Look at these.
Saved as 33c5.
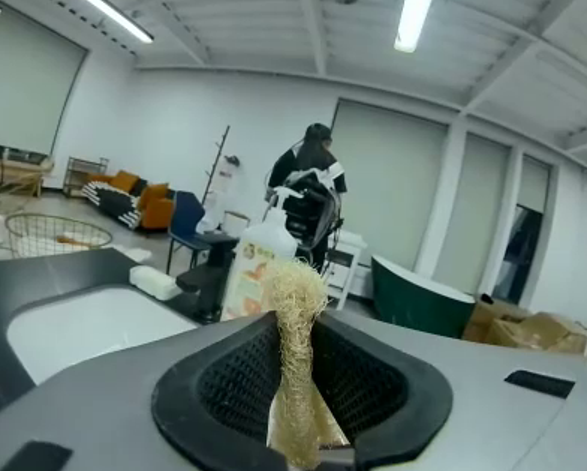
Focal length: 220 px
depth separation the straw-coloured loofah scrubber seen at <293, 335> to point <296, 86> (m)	2.81
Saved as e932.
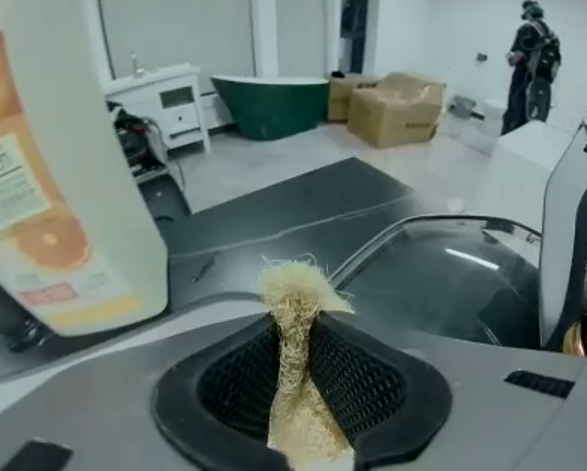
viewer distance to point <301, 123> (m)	2.30
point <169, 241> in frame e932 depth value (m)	0.19
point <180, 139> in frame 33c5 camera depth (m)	3.32
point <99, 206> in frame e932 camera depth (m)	0.08
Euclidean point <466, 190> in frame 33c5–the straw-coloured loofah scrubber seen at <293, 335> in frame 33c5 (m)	3.57
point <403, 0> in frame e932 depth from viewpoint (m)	2.22
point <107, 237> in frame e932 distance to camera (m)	0.09
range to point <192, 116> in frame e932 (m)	1.82
